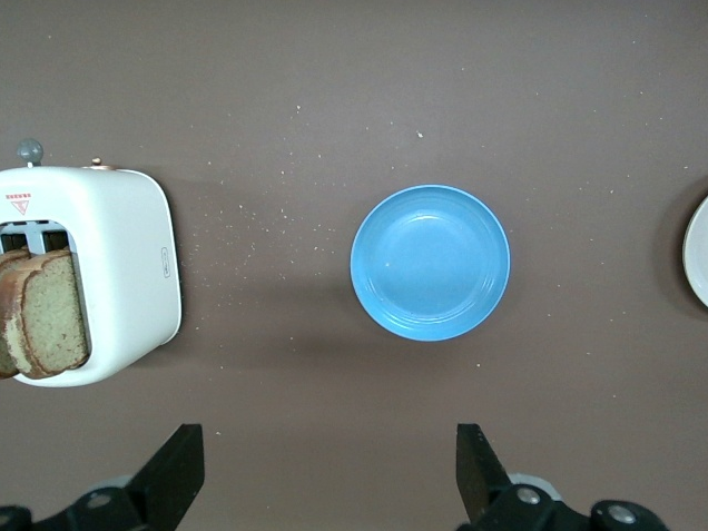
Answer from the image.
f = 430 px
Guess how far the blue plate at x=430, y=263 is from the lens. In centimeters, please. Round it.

It's about 56 cm away.

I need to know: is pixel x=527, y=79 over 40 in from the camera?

no

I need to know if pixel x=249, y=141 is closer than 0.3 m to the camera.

no

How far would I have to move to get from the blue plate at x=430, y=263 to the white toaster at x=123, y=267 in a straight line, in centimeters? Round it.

It's about 35 cm.

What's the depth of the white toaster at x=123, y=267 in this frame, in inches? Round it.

About 18 in from the camera.

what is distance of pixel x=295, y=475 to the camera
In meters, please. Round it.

Roughly 0.62 m from the viewpoint.

